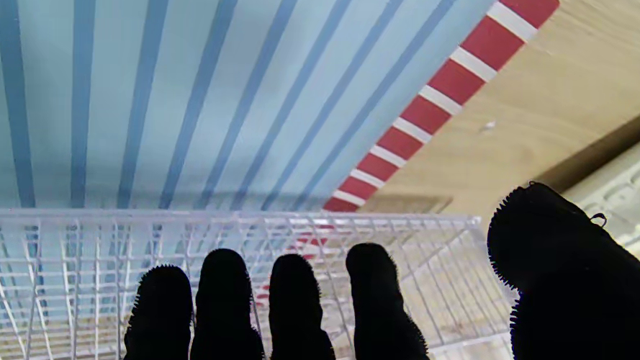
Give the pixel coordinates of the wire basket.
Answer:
(104, 294)

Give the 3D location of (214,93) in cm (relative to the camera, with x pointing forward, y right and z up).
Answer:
(15.0, -3.8, 3.1)

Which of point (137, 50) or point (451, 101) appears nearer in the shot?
point (137, 50)

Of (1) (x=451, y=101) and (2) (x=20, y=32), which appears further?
(1) (x=451, y=101)

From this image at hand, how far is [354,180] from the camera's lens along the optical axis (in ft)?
0.719

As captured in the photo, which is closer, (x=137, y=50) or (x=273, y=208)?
(x=137, y=50)

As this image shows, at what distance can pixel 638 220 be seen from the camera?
0.313m

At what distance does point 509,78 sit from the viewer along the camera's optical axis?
18.4 cm

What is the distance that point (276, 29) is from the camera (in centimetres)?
13.5

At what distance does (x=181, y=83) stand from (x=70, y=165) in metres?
0.060

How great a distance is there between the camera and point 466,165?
240 mm

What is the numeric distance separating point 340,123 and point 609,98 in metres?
0.160

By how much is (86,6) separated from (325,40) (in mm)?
72

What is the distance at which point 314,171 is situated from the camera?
204mm

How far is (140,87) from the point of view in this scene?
0.140 m

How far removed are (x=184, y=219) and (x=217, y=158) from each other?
36mm

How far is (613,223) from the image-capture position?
0.992ft

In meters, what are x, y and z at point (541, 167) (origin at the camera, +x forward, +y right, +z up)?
(0.268, 0.155, 0.009)
